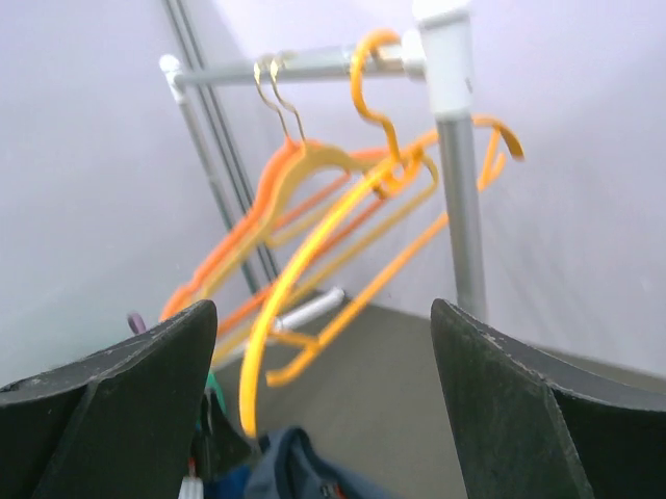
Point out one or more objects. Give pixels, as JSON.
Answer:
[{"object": "hanger", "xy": [303, 266]}]

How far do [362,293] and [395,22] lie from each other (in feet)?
1.796

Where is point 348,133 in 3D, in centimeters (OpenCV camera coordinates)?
(2.7, -21.3, 72.8)

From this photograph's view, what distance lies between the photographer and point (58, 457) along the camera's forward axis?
0.204 feet

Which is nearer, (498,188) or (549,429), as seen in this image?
(549,429)

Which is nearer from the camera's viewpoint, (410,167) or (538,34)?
(410,167)

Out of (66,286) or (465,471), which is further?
(66,286)

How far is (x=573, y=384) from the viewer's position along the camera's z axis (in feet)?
0.248

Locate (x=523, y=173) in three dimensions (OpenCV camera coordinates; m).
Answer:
(0.274, -0.115, 0.581)

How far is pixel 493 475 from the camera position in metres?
0.092

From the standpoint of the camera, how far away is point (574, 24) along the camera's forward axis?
1.510ft

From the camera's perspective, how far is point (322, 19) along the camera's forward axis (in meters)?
0.630

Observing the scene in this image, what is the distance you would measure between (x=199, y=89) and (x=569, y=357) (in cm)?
86.1

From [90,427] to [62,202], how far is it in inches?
29.52

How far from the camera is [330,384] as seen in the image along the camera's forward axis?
0.757m

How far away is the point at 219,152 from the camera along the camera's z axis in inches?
35.22

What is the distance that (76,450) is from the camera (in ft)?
0.217

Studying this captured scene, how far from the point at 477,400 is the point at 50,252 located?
0.775 meters
